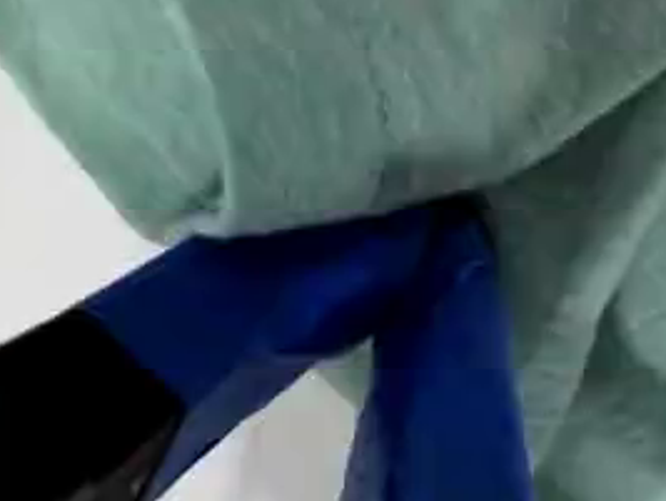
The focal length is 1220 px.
**What's the depth of the spot at 11,138 in this frame, in inches? A rough figure will do. Leave out the unit.**
10

**Could you estimate how far the spot at 78,243 is from the camera, in inches? A rough figure will do. Leave out the unit.**
10

**How far away does the spot at 328,457 sit from the point where this was shot, in inches? A rough figure will do. Leave out the unit.**
9

**How far is the spot at 11,307 from me, looking through this camera, in inches? A rough figure will do. Leave out the unit.**
10

**How far are the spot at 328,457 and the spot at 78,243 from each other, in inches? A rough figure will do. Leave out the unit.**
3

